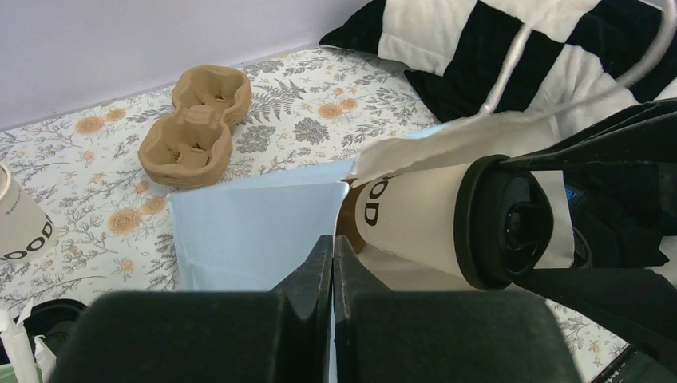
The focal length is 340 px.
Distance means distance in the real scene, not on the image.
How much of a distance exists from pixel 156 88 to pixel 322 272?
63.3 cm

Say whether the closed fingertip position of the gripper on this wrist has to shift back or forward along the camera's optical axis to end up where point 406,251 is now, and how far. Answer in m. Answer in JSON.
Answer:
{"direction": "forward", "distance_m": 0.090}

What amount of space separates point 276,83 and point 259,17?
122mm

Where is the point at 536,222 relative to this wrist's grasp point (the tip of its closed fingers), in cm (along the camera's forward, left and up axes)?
(7.4, -13.1, 0.1)

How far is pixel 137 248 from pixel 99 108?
286 millimetres

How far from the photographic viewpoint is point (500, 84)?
1.758 feet

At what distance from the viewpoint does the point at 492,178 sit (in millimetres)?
203

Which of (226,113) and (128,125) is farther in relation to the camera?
(128,125)

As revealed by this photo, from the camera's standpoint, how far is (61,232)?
0.440m

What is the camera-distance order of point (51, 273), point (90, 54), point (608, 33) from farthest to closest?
point (90, 54) > point (608, 33) > point (51, 273)

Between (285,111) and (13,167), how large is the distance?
15.91 inches

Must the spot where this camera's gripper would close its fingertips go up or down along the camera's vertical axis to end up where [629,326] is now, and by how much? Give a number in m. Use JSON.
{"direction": "down", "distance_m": 0.044}

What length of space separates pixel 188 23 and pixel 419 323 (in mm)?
664

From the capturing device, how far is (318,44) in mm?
718

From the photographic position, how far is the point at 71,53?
510 mm

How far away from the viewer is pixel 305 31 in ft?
2.298

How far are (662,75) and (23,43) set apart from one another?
0.866 meters

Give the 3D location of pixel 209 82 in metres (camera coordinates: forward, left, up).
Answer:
(0.541, 0.207, 0.178)

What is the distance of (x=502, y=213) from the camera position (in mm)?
194

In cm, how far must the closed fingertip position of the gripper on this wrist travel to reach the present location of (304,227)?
1.9

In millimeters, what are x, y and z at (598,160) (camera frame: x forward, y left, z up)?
(156, -119, 16)

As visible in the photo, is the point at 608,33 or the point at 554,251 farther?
the point at 608,33

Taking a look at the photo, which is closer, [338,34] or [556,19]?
[556,19]

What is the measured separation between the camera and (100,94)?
22.60 inches

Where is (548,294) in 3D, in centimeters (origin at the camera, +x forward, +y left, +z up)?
(20.0, -12.2, -5.8)

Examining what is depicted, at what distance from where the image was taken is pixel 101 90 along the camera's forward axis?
0.572 m

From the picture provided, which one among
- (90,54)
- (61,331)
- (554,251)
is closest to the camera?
(554,251)
